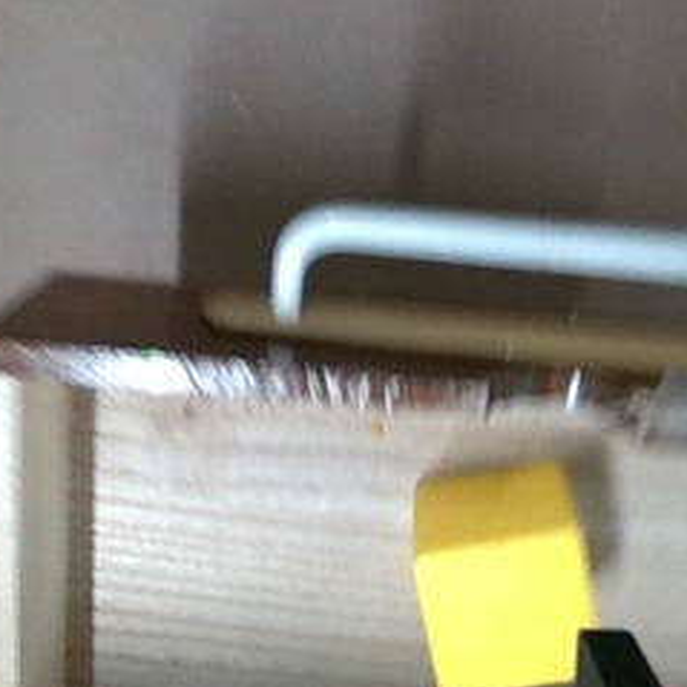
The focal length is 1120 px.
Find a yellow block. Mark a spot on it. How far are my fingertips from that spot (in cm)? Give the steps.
Where the fingertips would meet: pixel (258, 656), depth ≈ 16.4 cm
Yellow block: pixel (501, 541), depth ≈ 33.6 cm
Forward = object depth − fingertip depth = 33.6 − 16.4 = 17.2 cm
Right of the fingertips ≈ 6.2 cm
Down from the fingertips ≈ 2.8 cm
Total distance = √(forward² + right² + down²) = √(17.2² + 6.2² + 2.8²) = 18.5 cm
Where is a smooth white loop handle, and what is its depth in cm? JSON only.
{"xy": [372, 231], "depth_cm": 32.1}
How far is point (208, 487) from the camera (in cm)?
37.8
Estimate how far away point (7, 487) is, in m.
0.327
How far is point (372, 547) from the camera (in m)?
0.380
